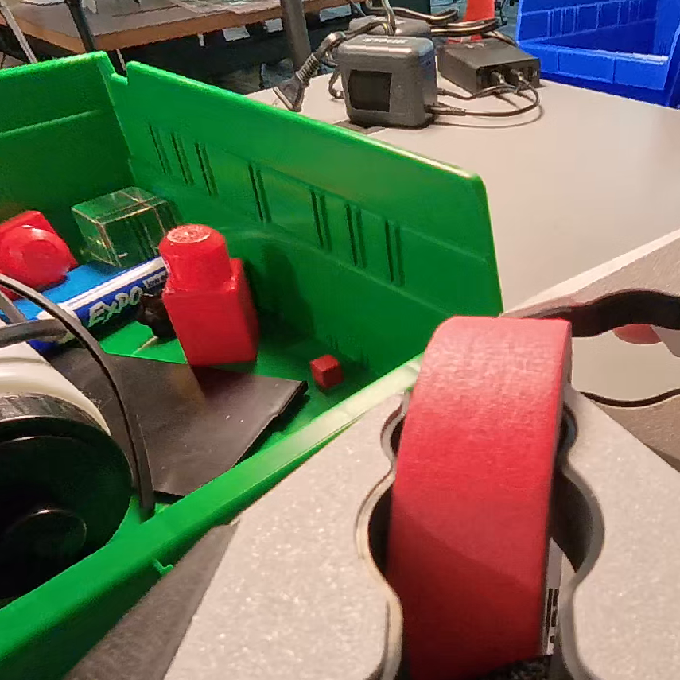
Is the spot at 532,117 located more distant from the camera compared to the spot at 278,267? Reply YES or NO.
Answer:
YES
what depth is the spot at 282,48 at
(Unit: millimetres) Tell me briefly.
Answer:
The camera is 2213 millimetres from the spot at 282,48.
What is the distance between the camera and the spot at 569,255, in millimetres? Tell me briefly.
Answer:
Approximately 381 millimetres.
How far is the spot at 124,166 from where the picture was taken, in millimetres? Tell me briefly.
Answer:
436 millimetres from the camera.
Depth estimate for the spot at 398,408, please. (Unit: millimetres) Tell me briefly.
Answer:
The spot at 398,408 sits about 120 millimetres away.
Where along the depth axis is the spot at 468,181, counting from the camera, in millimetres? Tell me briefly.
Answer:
About 222 millimetres.
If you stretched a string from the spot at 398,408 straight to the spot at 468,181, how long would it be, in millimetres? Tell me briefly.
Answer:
That's roughly 125 millimetres.
